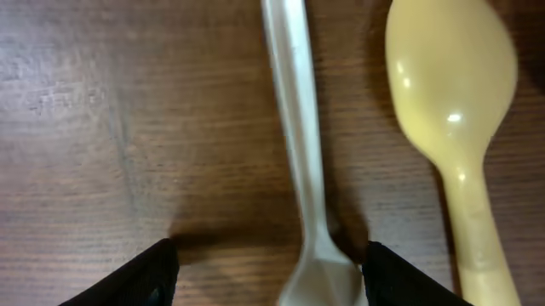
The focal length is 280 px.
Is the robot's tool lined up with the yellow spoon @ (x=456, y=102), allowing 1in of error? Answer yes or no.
No
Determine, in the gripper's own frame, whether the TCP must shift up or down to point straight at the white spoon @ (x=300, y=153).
For pointing at the white spoon @ (x=300, y=153), the required vertical shift in the gripper frame is up.
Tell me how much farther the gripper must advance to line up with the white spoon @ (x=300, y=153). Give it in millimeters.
Only counting the approach direction, the white spoon @ (x=300, y=153) is forward of the fingertip plane by 6mm.
